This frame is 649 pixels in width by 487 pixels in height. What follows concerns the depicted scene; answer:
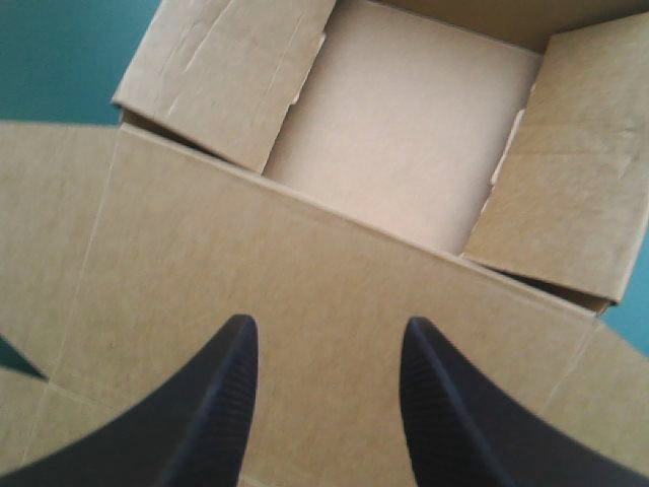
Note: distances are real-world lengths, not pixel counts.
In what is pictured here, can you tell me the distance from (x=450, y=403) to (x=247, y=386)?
4.6 centimetres

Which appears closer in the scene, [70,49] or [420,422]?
[420,422]

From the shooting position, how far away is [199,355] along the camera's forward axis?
9.7cm

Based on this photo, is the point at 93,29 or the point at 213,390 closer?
the point at 213,390

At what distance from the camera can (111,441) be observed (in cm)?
6.9

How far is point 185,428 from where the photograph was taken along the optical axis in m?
0.07

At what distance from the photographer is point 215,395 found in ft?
0.27

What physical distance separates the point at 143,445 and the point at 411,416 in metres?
0.06

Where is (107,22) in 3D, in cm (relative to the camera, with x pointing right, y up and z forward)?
(-16.5, 15.1, 38.8)

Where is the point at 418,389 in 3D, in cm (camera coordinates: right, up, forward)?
(1.9, -3.4, 10.2)

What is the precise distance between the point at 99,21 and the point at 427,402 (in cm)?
39.6

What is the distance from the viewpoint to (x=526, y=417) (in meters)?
0.08

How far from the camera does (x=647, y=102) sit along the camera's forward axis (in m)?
0.24

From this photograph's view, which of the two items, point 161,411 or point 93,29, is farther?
point 93,29

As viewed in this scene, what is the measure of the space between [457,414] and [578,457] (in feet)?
0.06

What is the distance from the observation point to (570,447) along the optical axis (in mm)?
70

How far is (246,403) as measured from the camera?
10.8 centimetres

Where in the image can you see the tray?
(406,133)
